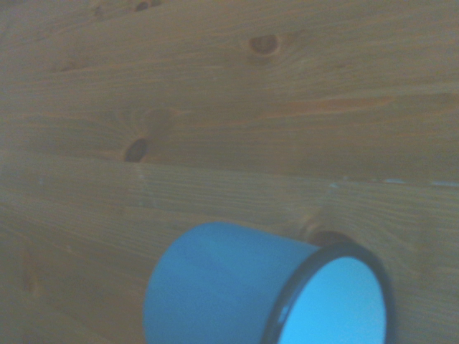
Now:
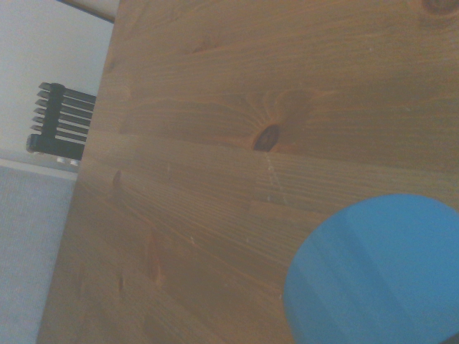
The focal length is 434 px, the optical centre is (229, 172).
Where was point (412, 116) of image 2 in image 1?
[246, 131]
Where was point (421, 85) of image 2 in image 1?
[251, 108]
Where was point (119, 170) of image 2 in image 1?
out of view
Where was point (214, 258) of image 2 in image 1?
[91, 262]
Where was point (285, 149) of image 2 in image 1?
[152, 160]
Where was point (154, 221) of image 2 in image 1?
[28, 236]
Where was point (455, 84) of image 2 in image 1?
[273, 107]
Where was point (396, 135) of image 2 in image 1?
[236, 146]
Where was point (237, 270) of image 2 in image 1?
[114, 270]
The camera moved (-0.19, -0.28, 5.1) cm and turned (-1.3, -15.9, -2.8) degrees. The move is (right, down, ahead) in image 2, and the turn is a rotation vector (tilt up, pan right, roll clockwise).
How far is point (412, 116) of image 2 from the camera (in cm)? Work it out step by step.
Same point in image 1: (246, 131)
Lens distortion: small
With the camera's turn undone = (246, 131) rotated by (1.3, 15.9, 2.8) degrees = (374, 123)
Disparity in x = 374 - 412 = -38 px
Pixels from centre = 374 - 229 = 145 px
Depth = (focal length × move right - pixels from centre × move ahead) / disparity = (434 × (-0.19) - 145 × 5.1) / (-38) = (-82.46 - 739.5) / (-38) = -821.96 / (-38) = 21.6 cm
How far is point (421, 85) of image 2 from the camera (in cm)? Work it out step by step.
Same point in image 1: (251, 108)
Lens distortion: small
With the camera's turn undone = (251, 108) rotated by (1.3, 15.9, 2.8) degrees = (381, 98)
Disparity in x = 381 - 421 = -40 px
Pixels from centre = 381 - 229 = 152 px
Depth = (focal length × move right - pixels from centre × move ahead) / disparity = (434 × (-0.19) - 152 × 5.1) / (-40) = (-82.46 - 775.2) / (-40) = -857.66 / (-40) = 21.4 cm
